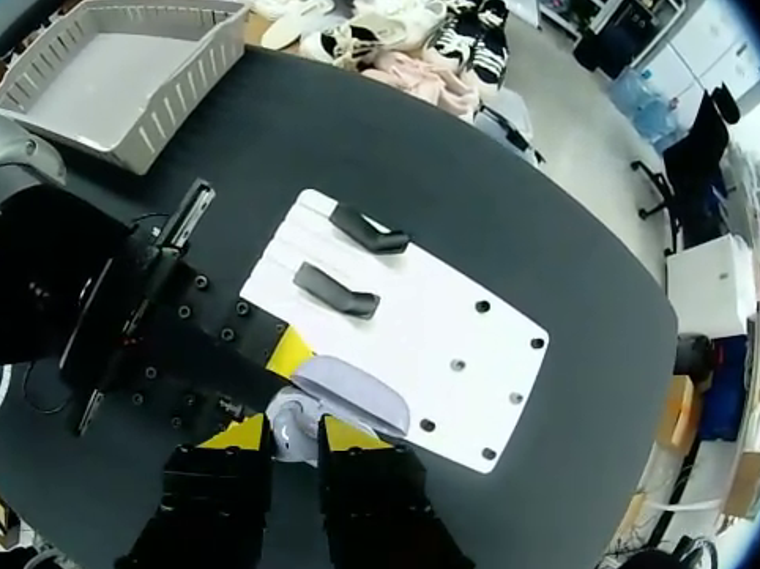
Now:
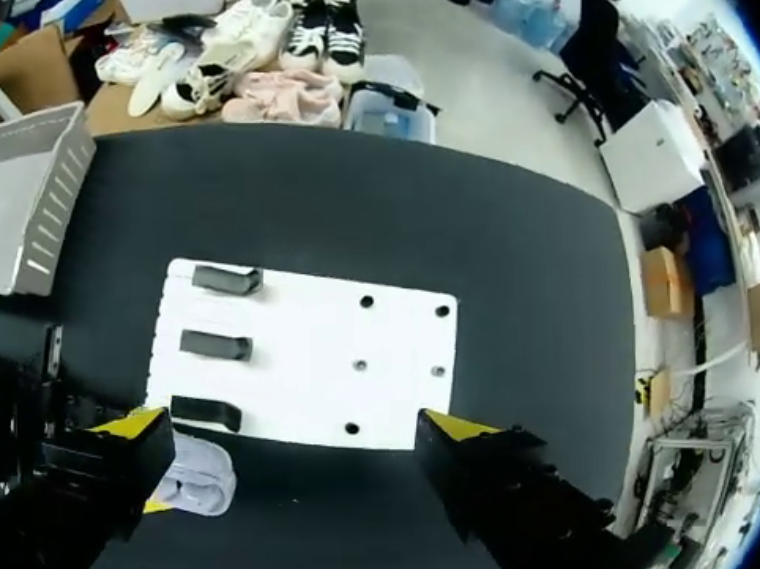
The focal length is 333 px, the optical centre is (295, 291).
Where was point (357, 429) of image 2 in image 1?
[432, 428]
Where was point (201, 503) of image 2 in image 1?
moved
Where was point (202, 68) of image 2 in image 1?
[353, 28]
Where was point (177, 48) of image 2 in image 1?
[327, 2]
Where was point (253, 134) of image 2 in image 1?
[412, 106]
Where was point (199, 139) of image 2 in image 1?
[356, 88]
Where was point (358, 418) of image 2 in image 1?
[437, 417]
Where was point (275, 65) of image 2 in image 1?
[418, 55]
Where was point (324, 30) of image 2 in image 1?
[473, 42]
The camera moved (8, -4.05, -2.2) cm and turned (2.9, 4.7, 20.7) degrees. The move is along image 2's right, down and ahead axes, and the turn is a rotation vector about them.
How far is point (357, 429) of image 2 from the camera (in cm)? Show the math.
Same point in image 1: (432, 428)
Lens distortion: too large to triangulate
Depth: about 28.6 cm
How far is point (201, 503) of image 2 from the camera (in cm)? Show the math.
Same point in image 1: it moved, so can't triangulate
Depth: about 13.1 cm
